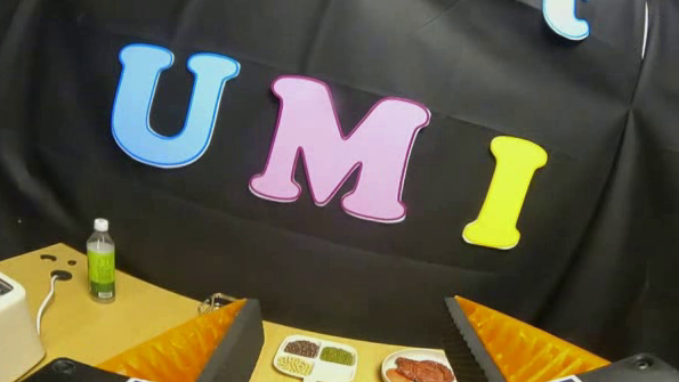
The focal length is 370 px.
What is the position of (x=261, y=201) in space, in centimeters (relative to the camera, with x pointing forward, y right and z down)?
(80.4, -16.9, 2.8)

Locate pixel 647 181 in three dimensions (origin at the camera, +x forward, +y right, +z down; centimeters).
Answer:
(70.6, 76.8, 0.1)

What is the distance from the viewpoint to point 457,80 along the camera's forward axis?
2.491ft

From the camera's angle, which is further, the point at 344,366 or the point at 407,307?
the point at 407,307

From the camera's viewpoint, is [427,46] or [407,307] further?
[407,307]

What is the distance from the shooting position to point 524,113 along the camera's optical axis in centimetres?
76.6

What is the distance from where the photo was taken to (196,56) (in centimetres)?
76.3

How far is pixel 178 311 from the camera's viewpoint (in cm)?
72.6

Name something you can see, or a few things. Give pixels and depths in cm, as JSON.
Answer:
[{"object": "green bottle", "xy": [102, 260], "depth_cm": 63.6}]

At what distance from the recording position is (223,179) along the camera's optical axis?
0.800m

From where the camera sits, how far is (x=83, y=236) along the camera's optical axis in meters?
0.840

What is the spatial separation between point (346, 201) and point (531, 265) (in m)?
0.492

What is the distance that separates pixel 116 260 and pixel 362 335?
25.69 inches

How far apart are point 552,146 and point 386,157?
1.329 feet

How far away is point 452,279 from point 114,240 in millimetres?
837

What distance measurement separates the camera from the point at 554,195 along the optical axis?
795 millimetres

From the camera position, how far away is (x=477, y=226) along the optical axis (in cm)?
81.0

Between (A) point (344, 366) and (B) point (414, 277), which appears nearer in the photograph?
(A) point (344, 366)
